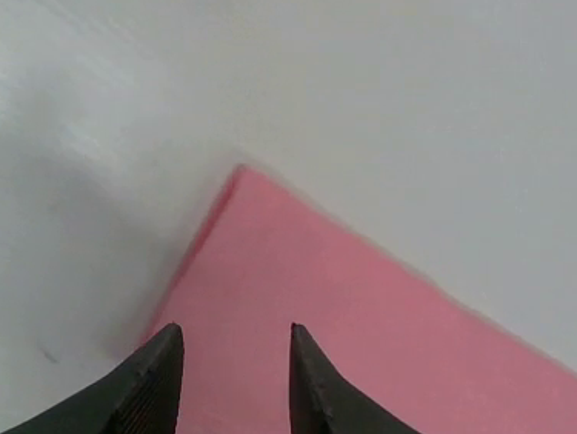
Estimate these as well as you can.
How much distance separates the camera from the surface at <560, 133>? Answer in inches.
Answer: 12.8 inches
From the camera, how far is the surface at <163, 17>? Answer in inches.
Answer: 9.3 inches
The surface at <448, 100> or the surface at <19, 191>: which one is nearer the camera?
Answer: the surface at <19, 191>
